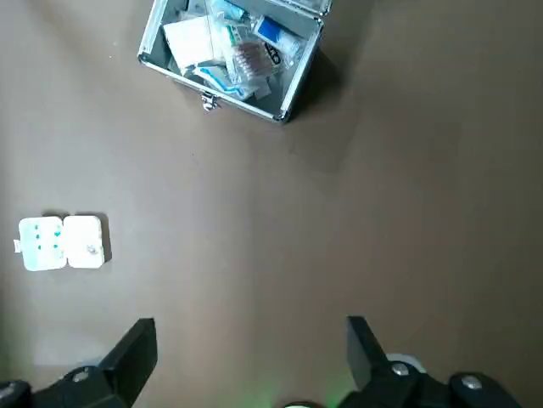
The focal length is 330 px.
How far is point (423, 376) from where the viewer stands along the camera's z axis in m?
0.095

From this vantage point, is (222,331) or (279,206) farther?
(222,331)

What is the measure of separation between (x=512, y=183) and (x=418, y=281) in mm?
251

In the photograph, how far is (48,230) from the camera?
68.7cm

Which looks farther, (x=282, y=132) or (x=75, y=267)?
(x=75, y=267)

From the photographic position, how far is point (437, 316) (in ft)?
2.158

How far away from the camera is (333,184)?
0.632 m

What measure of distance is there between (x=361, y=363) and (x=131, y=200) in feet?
2.114

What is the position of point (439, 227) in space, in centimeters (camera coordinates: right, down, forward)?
(32.0, 4.2, 62.9)

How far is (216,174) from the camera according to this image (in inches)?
25.46

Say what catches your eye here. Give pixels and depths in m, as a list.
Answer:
- box [60, 242]: 0.684 m

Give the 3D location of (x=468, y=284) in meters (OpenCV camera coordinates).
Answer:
(0.386, 0.155, 0.642)

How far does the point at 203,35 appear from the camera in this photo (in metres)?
0.540

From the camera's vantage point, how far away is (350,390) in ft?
2.292

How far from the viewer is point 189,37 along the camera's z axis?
535 millimetres

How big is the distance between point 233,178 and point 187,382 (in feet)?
1.540

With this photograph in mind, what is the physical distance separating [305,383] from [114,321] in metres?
0.440

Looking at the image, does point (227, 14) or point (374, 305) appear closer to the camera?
point (227, 14)
